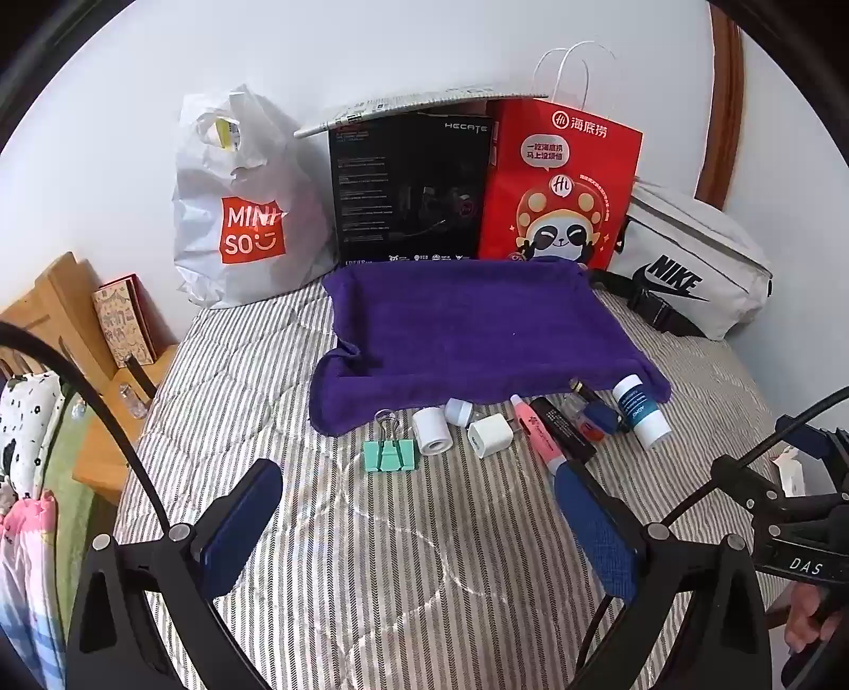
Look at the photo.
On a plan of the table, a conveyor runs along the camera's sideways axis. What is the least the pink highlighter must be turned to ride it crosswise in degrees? Roughly 23°.
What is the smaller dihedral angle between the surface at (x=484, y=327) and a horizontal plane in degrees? Roughly 0°.
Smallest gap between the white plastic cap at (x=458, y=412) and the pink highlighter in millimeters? Roughly 46 mm.
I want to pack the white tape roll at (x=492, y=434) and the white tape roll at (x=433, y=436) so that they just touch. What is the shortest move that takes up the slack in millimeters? Roughly 16 mm.
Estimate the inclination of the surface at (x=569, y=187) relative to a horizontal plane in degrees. Roughly 80°.
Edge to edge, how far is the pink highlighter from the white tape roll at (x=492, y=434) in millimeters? Roughly 24 mm.
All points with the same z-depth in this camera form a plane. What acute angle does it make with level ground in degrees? Roughly 47°.
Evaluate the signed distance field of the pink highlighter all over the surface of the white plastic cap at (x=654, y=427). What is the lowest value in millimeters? Roughly 88 mm.
